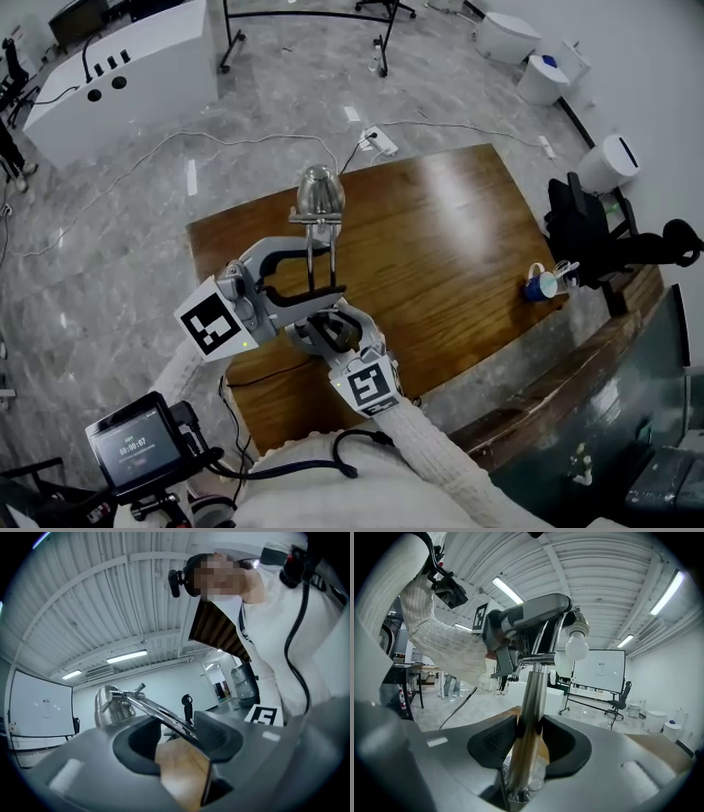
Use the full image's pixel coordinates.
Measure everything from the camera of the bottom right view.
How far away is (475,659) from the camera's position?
0.411ft

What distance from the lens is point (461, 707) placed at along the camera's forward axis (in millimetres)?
1200

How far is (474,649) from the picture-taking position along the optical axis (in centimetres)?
12.5

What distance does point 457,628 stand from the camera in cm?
10.1

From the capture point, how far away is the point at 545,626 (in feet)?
0.322

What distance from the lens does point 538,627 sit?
0.104 m

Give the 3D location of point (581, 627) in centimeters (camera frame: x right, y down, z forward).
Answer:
(7.6, -6.6, 10.1)

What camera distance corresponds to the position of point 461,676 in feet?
0.384

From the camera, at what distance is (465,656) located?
11.7cm

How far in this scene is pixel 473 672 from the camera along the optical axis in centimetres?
12.3

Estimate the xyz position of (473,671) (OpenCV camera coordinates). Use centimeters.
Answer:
(-9.3, -0.1, 12.4)
